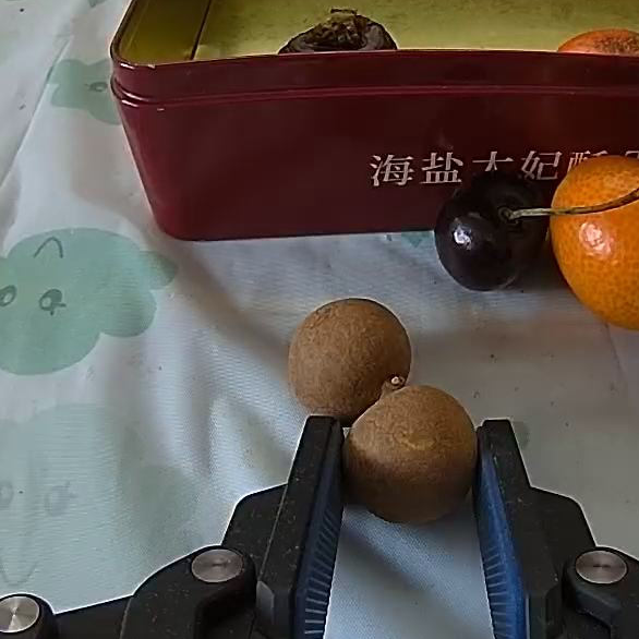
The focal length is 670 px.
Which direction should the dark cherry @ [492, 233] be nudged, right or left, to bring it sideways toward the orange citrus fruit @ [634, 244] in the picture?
Right
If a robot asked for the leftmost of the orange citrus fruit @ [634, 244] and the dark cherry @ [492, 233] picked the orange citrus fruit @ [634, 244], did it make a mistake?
Yes
